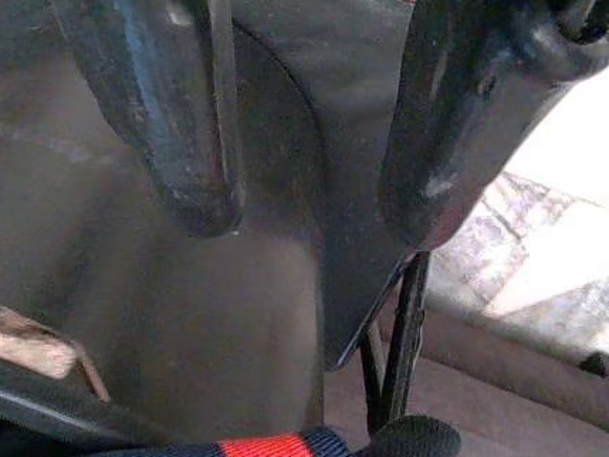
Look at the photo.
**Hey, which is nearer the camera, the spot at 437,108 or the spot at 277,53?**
The spot at 437,108.

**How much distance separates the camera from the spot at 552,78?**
About 2.4 inches.

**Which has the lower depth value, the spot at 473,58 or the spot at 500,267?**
The spot at 473,58.

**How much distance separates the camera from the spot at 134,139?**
About 2.9 inches.

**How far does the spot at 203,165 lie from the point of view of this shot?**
About 3.1 inches.

